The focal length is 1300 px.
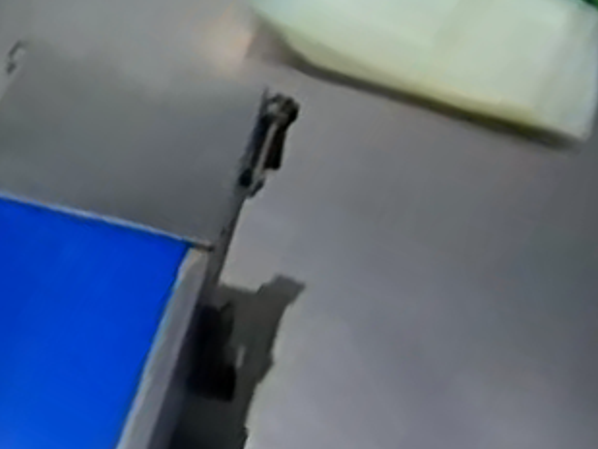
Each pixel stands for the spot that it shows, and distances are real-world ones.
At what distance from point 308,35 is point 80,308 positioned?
39.9 centimetres

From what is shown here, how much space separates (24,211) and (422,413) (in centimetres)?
29.1

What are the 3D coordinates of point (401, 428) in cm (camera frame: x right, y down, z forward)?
(6.2, 12.5, 82.1)

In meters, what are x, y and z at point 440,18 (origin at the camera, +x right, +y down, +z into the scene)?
(0.120, -0.175, 1.113)

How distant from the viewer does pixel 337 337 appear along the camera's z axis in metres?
0.865

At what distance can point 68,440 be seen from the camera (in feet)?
2.475

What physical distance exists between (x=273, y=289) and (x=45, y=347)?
0.652 ft

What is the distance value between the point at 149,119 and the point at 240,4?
0.435 m

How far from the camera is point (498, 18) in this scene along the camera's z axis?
111.3 cm

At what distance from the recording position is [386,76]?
3.404 ft

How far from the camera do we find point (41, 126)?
0.808 metres

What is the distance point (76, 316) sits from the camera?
725mm

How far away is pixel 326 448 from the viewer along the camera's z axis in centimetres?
79.3

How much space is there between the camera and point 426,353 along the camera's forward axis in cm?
90.3

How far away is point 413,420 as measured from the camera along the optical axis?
0.830 meters

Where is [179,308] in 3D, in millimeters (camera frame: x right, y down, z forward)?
(-65, 46, 704)

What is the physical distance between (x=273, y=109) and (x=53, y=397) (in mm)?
225
